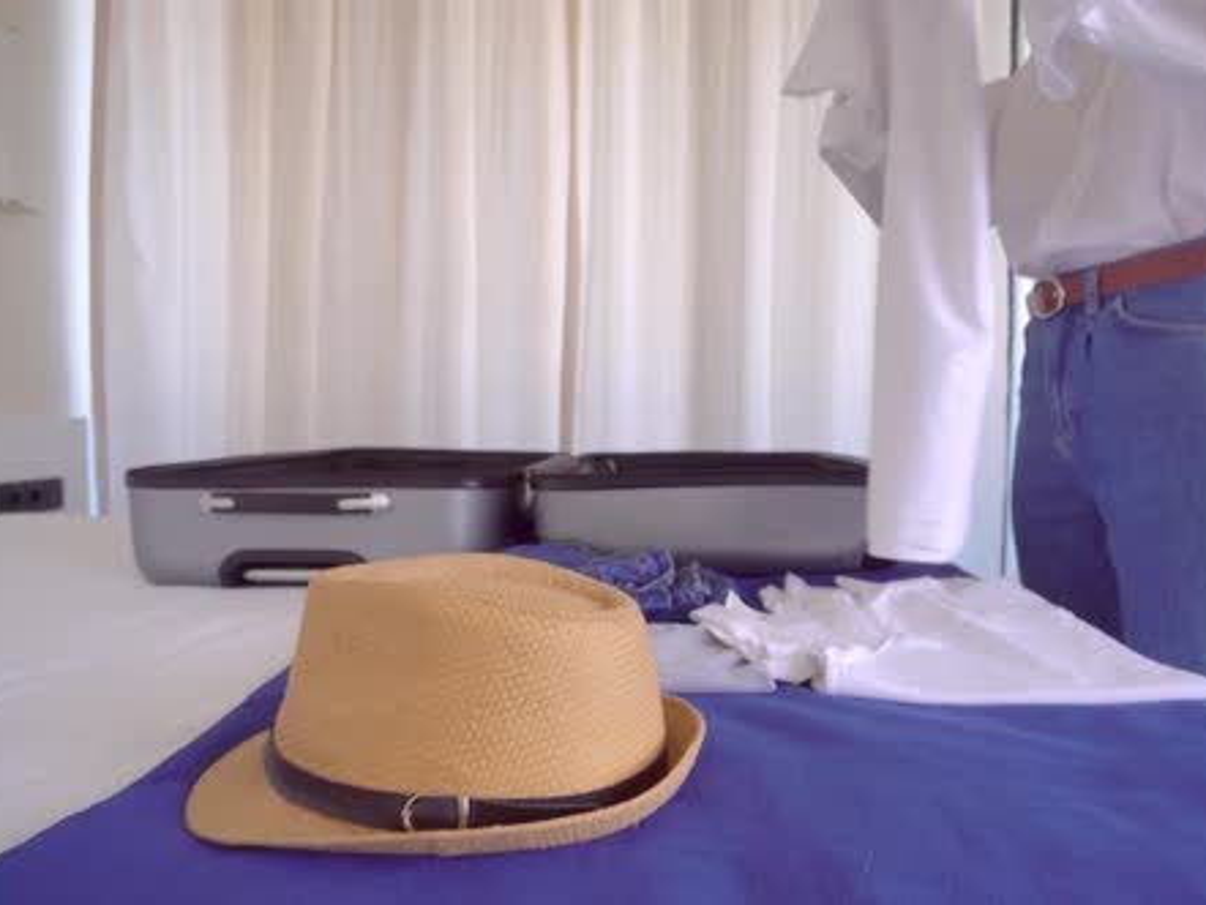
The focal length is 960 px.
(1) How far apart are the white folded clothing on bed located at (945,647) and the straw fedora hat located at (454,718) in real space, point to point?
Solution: They're about 40.5 cm apart.
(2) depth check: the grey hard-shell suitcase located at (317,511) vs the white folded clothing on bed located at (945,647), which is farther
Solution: The grey hard-shell suitcase is deeper.
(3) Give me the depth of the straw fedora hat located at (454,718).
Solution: That's 51.7 cm.
